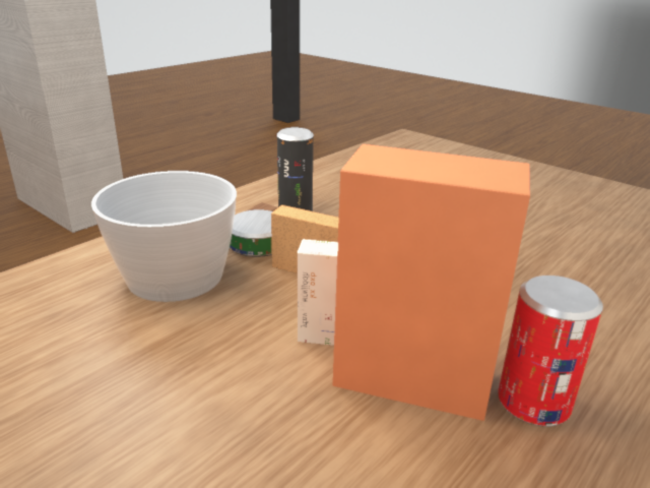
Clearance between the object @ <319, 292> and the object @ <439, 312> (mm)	15
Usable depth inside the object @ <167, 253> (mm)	108
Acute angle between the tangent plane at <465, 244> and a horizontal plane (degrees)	90
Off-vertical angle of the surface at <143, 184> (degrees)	6
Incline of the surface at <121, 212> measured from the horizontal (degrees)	79
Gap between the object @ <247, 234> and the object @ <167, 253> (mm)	22
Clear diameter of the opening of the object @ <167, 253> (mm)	156
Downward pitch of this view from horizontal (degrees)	28
